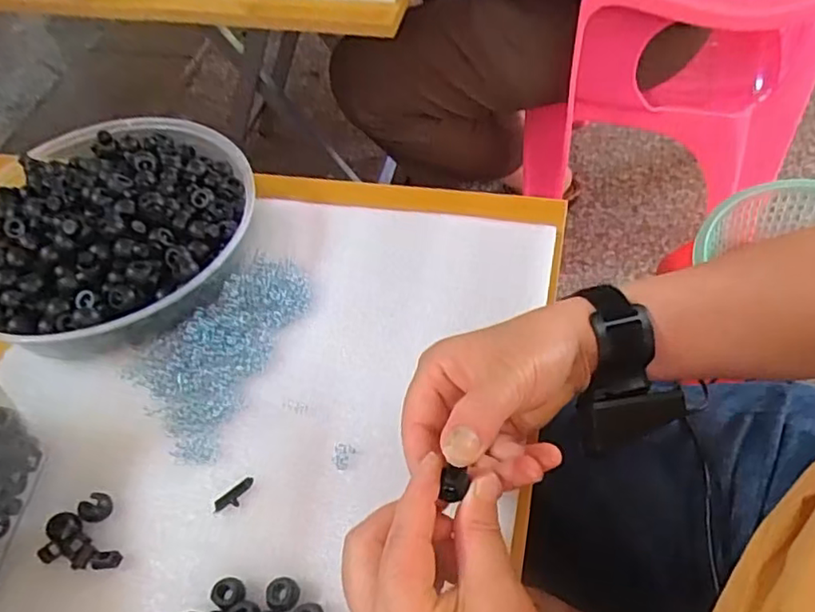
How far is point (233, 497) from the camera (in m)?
0.38
